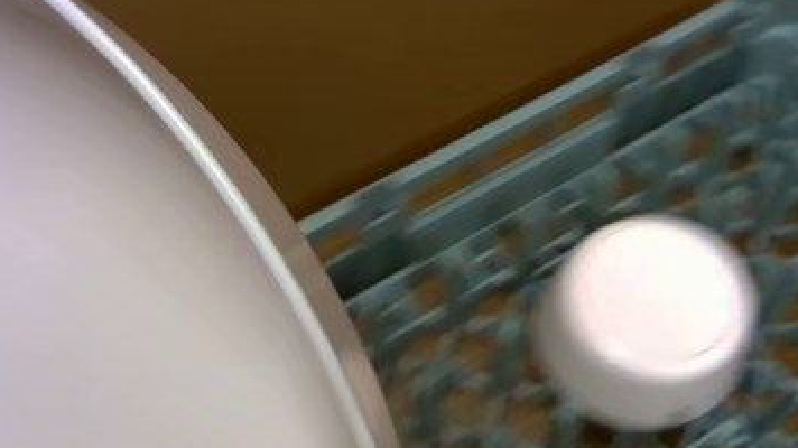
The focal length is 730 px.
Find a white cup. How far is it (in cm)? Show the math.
Position in the image: (646, 319)
Endpoints: (571, 402), (728, 245)
Apparent span = √((728 - 571)² + (402 - 245)²) = 222 px
Physical span ≈ 12.0 cm
Distance from the camera = focal length × physical span / apparent span = 730 × 12.0 / 222 = 39.5 cm
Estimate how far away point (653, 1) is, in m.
0.50
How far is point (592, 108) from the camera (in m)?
0.45
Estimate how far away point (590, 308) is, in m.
0.38
